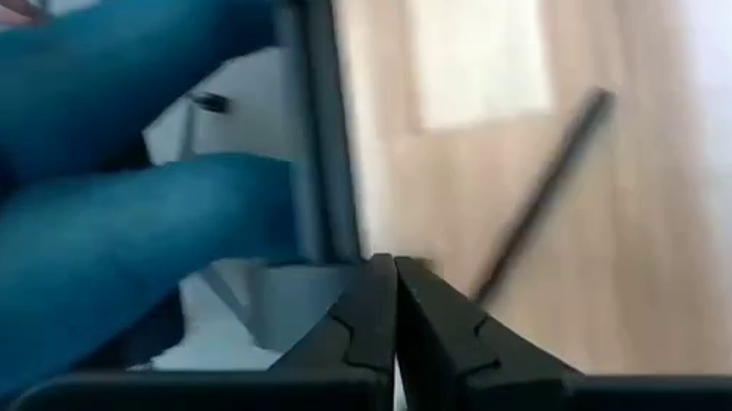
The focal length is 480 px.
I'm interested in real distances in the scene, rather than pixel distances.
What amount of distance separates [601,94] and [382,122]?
0.194ft

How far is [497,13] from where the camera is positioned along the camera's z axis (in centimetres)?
12.8

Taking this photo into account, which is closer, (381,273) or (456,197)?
(381,273)

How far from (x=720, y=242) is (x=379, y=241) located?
84 millimetres

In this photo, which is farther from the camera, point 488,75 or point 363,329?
point 488,75

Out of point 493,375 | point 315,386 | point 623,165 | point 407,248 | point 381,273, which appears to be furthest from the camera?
point 407,248

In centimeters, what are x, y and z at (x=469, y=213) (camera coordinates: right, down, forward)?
(2.9, 0.2, 13.4)

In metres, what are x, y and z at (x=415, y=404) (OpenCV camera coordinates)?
(0.009, 0.035, 0.086)

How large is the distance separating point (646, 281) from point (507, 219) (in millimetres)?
35

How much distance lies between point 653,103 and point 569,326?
0.058 m

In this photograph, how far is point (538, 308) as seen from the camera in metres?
0.127

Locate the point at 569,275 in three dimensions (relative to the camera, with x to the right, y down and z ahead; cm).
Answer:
(5.1, 1.8, 12.3)

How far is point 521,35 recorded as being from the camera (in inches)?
4.96

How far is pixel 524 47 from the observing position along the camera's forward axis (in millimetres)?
126

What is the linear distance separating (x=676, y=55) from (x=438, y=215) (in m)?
0.069

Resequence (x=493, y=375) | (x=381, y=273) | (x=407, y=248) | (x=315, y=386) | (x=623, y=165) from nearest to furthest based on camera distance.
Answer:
(x=315, y=386), (x=493, y=375), (x=381, y=273), (x=623, y=165), (x=407, y=248)

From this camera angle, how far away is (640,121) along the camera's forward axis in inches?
4.51

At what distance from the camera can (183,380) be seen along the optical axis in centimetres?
3.6

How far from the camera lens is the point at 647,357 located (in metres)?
0.116

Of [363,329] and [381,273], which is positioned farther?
[381,273]

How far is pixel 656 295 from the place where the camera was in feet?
0.375

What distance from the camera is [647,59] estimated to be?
11.3cm

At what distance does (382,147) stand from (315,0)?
55mm
